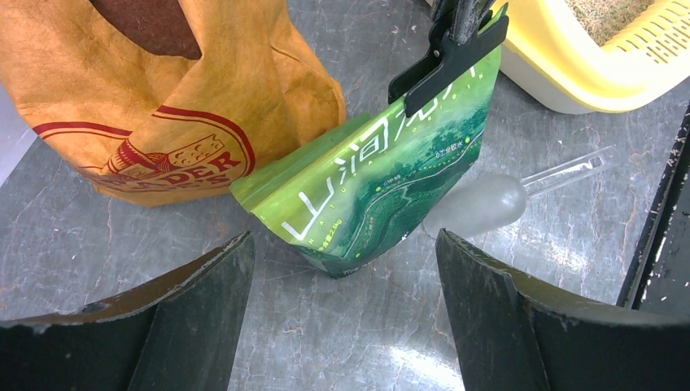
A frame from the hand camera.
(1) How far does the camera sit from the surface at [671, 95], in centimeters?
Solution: 43.9cm
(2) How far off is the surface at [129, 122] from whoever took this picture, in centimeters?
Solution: 25.8cm
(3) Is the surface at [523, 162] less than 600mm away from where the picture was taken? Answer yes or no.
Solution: yes
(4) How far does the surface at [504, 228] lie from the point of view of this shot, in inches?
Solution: 16.1in
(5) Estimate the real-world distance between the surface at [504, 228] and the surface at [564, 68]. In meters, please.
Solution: 0.180m
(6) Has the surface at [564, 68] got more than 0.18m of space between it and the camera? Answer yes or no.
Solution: yes
